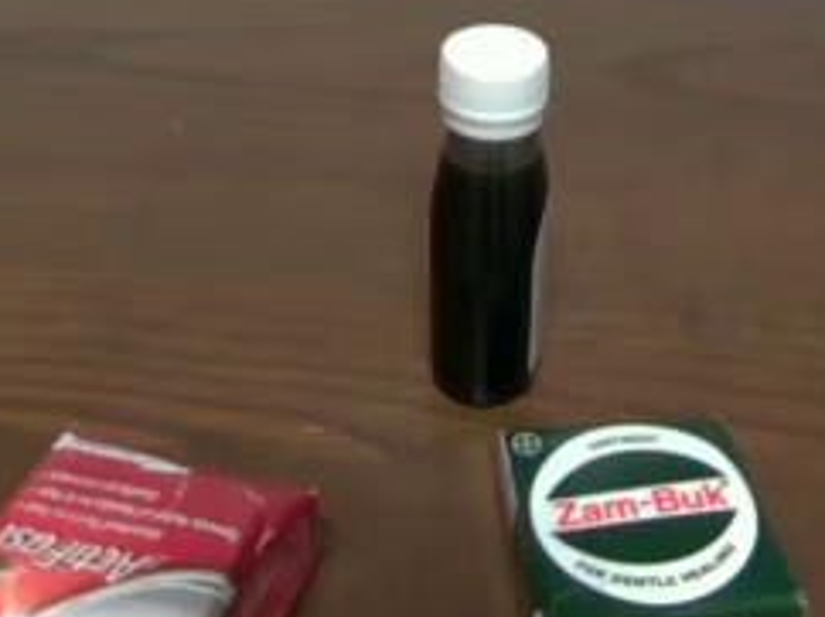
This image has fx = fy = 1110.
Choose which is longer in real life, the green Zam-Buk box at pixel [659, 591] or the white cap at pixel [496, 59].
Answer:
The green Zam-Buk box
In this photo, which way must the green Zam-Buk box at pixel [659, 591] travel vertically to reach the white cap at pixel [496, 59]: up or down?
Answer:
Up
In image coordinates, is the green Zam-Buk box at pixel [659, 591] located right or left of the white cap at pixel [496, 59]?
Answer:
Right
